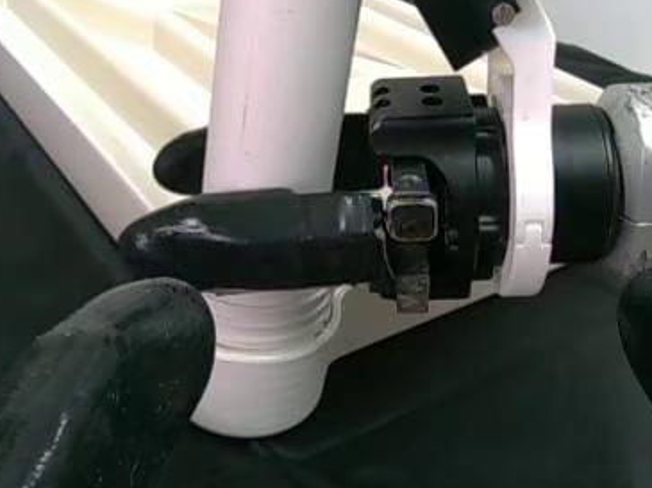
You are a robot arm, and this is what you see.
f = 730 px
The depth of the spot at pixel x=452, y=485 is 0.212 m.
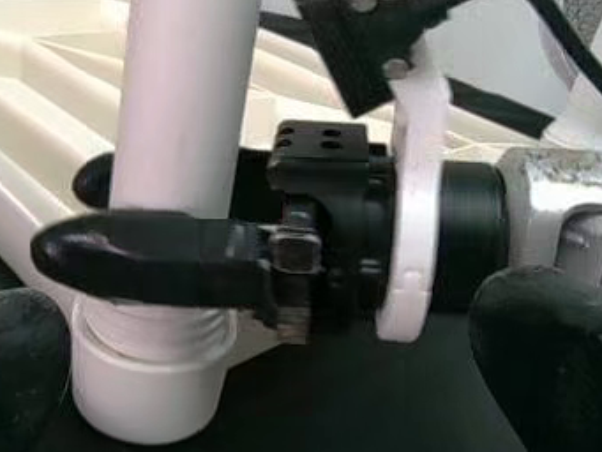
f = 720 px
The depth of the spot at pixel x=138, y=396 is 0.194 m.
